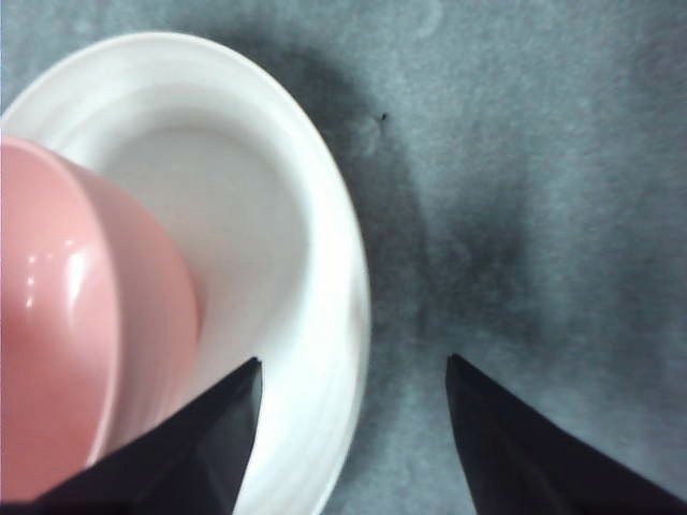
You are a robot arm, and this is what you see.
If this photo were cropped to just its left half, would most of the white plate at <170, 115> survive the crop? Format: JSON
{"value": "yes"}
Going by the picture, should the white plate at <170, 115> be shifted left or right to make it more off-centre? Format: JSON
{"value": "left"}
